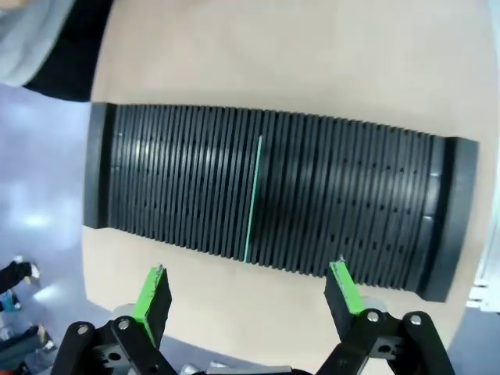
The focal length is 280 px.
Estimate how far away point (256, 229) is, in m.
0.32
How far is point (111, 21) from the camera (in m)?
0.38
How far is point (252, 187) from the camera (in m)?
0.32
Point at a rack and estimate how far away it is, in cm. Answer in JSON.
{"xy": [351, 212], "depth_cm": 29.0}
